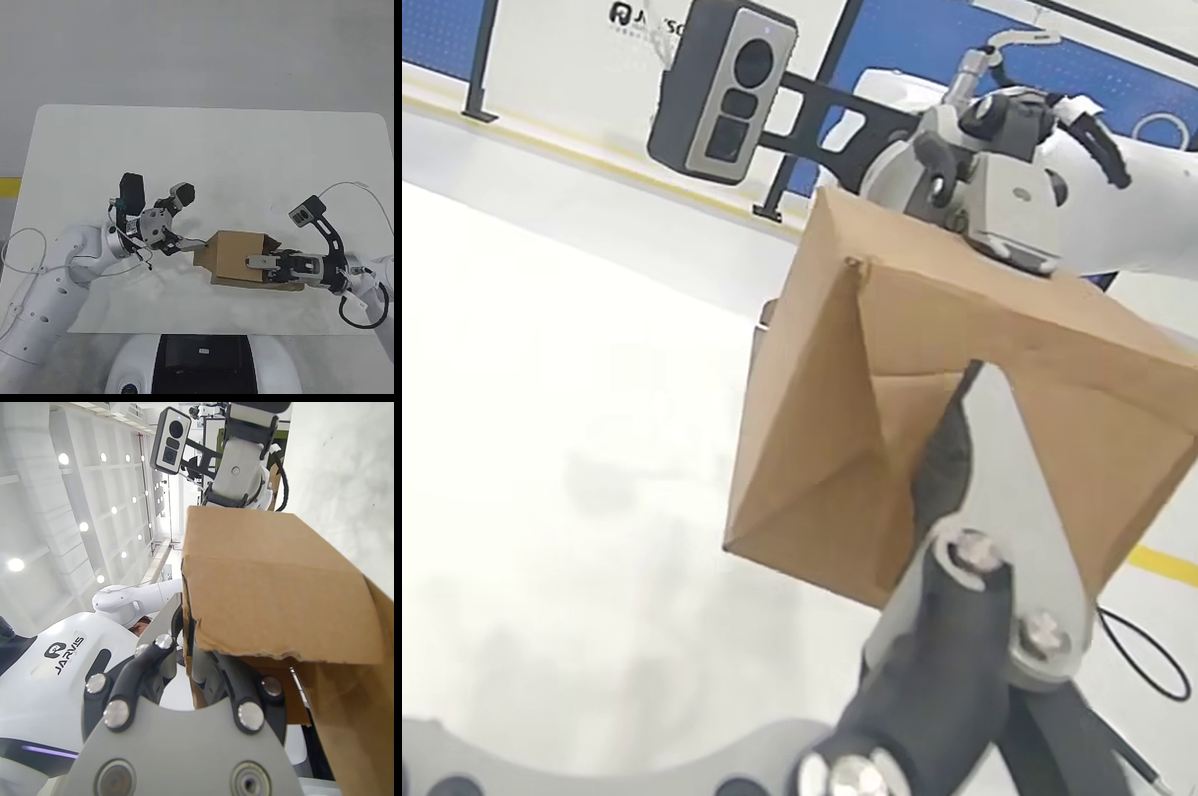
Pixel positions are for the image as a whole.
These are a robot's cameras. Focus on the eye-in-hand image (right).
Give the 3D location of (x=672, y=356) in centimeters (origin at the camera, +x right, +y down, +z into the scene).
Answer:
(-10.3, -3.3, 55.6)

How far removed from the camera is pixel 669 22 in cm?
261.0

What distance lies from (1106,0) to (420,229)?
6.226 metres

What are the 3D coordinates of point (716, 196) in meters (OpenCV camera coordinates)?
(-0.362, -0.914, 3.059)

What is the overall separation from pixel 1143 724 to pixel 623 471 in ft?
4.419

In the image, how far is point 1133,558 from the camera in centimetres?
192.3

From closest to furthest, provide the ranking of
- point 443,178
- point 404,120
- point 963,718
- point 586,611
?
point 963,718 < point 586,611 < point 443,178 < point 404,120

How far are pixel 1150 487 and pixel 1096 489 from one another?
1.1cm

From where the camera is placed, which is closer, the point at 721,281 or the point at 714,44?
the point at 714,44

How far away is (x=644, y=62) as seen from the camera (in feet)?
8.830

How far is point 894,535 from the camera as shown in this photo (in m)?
0.176

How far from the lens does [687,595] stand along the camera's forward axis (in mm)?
367

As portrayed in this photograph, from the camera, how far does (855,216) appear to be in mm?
181

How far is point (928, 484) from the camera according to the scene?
113 millimetres

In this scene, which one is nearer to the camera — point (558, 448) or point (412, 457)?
point (412, 457)

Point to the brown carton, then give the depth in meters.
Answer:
[818,408], 0.159 meters

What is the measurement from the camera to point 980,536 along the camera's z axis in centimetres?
9.4

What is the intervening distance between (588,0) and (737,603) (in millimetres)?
2888
